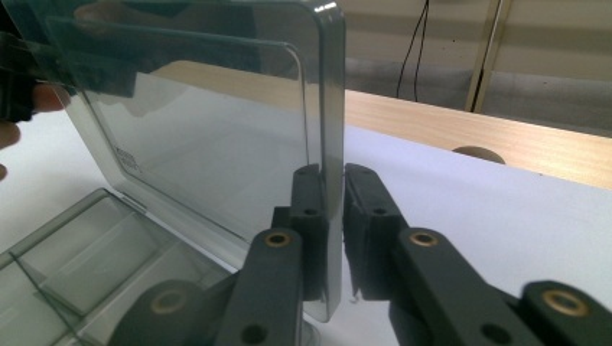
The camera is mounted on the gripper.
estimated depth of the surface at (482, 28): 115.9 cm.
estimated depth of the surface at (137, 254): 21.4 cm.
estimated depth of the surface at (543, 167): 27.4 cm.
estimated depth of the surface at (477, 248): 20.0 cm.
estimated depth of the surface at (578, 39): 104.7 cm.
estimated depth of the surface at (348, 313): 18.0 cm.
